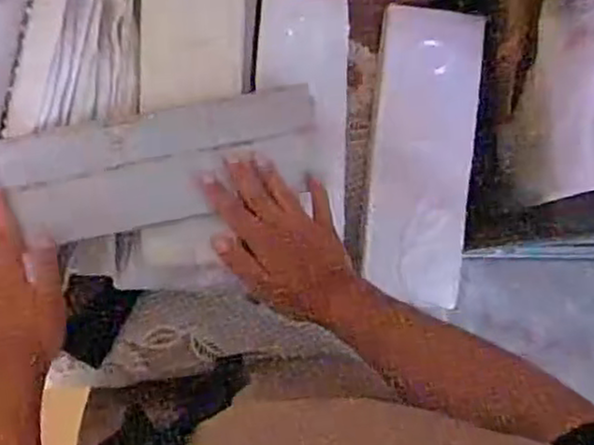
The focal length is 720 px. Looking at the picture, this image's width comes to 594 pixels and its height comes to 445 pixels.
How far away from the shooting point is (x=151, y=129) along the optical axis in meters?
0.603

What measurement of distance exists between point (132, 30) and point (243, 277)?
24.5 cm

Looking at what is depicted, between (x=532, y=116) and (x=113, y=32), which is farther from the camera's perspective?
(x=532, y=116)

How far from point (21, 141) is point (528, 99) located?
0.473 m

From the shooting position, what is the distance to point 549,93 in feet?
2.276

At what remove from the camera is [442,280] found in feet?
2.162

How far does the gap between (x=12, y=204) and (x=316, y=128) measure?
0.269 meters

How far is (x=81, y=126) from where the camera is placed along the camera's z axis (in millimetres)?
593

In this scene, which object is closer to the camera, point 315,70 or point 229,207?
point 229,207

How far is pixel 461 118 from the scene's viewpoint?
2.270ft

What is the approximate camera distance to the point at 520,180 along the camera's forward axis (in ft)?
2.421

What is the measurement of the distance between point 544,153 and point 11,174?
0.494 metres

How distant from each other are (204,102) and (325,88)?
0.380 feet

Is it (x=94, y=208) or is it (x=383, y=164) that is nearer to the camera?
(x=94, y=208)

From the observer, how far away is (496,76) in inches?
28.82

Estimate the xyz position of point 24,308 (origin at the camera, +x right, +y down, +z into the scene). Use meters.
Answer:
(-0.213, 0.067, 0.552)

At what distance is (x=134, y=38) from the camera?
639 millimetres

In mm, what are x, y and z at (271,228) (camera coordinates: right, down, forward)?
(-21, 5, 601)

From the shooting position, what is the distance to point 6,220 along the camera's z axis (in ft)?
1.914

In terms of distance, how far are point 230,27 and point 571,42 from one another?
30.9cm

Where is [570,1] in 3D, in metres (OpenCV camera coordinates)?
(0.233, -0.189, 0.631)
